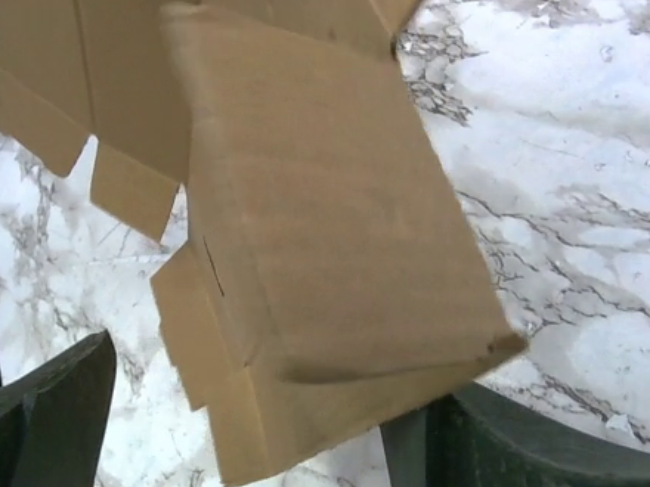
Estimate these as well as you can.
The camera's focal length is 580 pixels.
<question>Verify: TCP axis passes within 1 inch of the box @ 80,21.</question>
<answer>nope</answer>
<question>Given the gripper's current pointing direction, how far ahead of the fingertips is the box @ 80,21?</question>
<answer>roughly 5.2 inches</answer>
